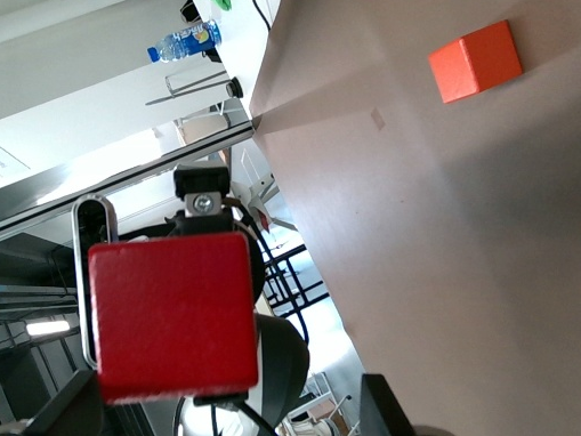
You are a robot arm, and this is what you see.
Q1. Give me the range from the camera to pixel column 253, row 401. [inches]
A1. 17.5 inches

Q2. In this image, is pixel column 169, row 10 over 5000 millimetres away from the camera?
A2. no

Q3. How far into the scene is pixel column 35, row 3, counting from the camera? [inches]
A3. 91.2 inches

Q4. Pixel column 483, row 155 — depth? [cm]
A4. 47.7 centimetres

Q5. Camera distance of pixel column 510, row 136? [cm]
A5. 43.3 centimetres

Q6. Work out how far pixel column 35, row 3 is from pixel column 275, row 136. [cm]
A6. 203.8 centimetres

